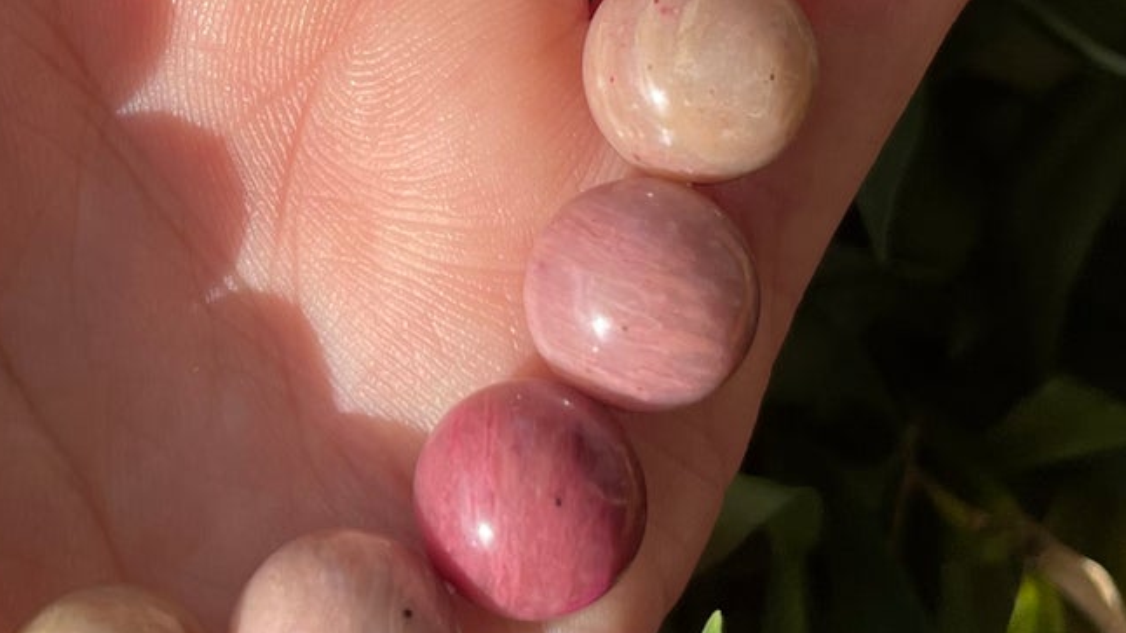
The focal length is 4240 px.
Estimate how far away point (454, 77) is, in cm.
20.1
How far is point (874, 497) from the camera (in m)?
0.217
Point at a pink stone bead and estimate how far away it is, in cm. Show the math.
Position in the image: (532, 499)
Edge pixels: (488, 391), (572, 611)
Size in pixels = sqrt((572 - 488)**2 + (611 - 391)**2) = 235 px
Actual size ~ 1.0 cm
Depth = focal length * actual size / size in pixels = 4240 * 1.0 / 235 = 18.0 cm
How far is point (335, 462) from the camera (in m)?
0.198
